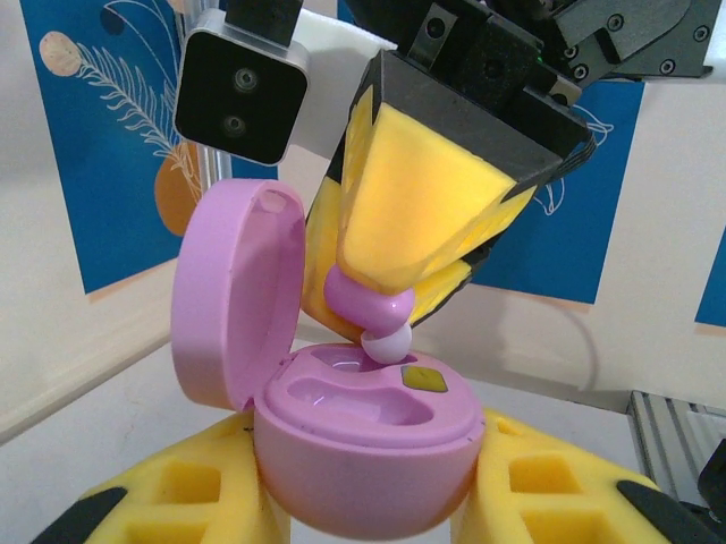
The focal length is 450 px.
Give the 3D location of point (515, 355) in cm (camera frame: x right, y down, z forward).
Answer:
(24.3, 13.4, 71.2)

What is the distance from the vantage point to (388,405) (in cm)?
8.6

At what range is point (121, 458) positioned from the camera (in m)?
0.509

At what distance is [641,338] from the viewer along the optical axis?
2.071 feet

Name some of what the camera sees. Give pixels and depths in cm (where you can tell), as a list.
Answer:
- open pink case [363,436]: 7.0 cm
- lid [234,299]
- pink earbud [373,312]: 9.6 cm

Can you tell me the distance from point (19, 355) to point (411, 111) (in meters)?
0.645

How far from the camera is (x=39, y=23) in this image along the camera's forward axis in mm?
514

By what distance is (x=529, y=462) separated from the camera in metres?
0.077

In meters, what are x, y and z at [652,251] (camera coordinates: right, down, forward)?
(0.387, -0.027, 0.591)

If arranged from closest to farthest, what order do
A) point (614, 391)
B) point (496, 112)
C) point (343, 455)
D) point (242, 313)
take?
point (343, 455), point (242, 313), point (496, 112), point (614, 391)

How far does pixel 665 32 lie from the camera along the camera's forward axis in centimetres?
17.5

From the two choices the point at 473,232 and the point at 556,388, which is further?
the point at 556,388

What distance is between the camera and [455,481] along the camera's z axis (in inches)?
2.92

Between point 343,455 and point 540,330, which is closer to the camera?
point 343,455

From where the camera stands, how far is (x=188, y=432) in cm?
55.3

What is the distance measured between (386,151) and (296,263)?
3.8 cm

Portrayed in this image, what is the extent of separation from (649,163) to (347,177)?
0.593m

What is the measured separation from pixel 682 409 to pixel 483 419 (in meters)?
0.704
